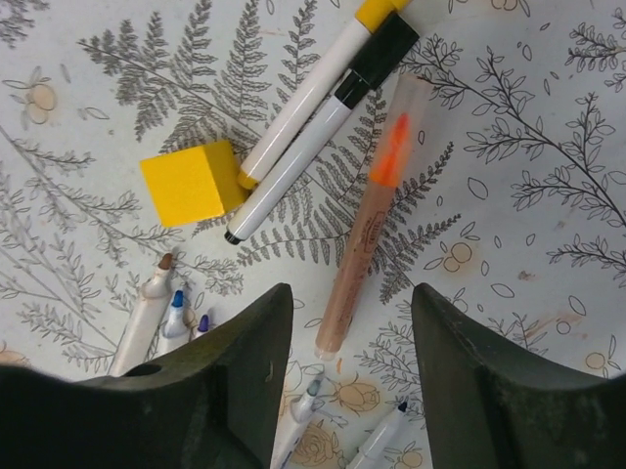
Query: Find the distance between pixel (310, 276) and pixel (130, 77). [cm] Return JSON.
Result: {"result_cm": 10.5}
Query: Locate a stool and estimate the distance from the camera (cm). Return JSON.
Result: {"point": null, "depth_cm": null}
Query: Give a pixel on an orange pen, and its distance along the optical axis in cm. Return JSON.
Result: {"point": [366, 230], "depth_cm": 16.2}
Query: How far is pixel (316, 292) from me, looking through this camera, in cm? Return JSON.
Result: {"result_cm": 18.4}
